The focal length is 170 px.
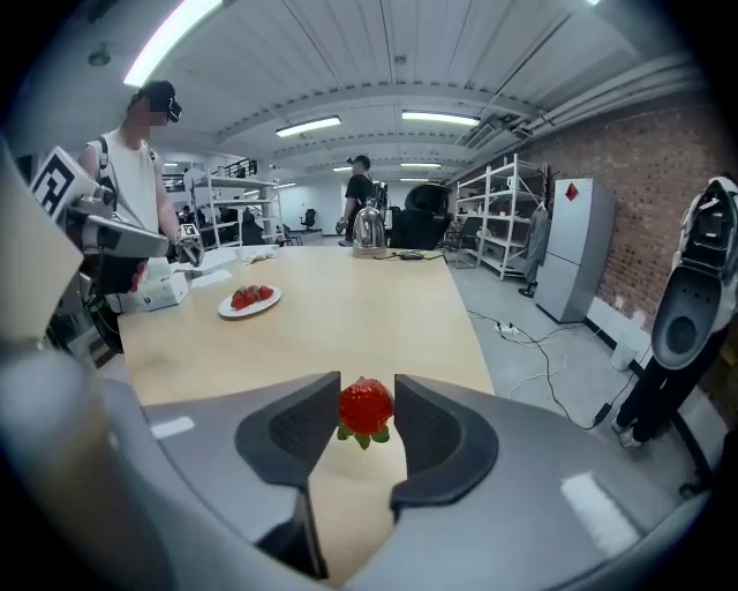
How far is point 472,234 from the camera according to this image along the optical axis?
285.4 centimetres

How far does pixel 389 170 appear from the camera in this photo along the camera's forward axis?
15.806ft

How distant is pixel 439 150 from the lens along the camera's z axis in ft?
12.475

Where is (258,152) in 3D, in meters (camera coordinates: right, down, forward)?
(-2.759, -3.402, 3.232)

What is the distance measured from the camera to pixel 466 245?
2.981 meters

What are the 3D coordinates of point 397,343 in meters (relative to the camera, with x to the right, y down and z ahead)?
(0.042, 0.082, 0.255)

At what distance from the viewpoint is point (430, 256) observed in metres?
0.752

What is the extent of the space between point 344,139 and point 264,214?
2.708 metres

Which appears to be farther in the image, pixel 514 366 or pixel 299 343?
pixel 514 366

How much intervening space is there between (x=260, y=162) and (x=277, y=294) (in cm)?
522.3

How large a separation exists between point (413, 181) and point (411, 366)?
595.5 centimetres

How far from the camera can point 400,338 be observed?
26.5cm

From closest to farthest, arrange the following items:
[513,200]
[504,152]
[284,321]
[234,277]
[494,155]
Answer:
1. [284,321]
2. [234,277]
3. [513,200]
4. [504,152]
5. [494,155]

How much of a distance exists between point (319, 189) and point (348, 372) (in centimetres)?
611.8

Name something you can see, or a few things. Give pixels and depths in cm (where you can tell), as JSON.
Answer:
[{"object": "red strawberry", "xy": [366, 405]}, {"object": "plate", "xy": [256, 307], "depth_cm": 33.6}]

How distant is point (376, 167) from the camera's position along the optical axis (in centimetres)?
483.2

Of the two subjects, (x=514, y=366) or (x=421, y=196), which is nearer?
(x=421, y=196)

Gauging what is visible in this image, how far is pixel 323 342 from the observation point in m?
0.258
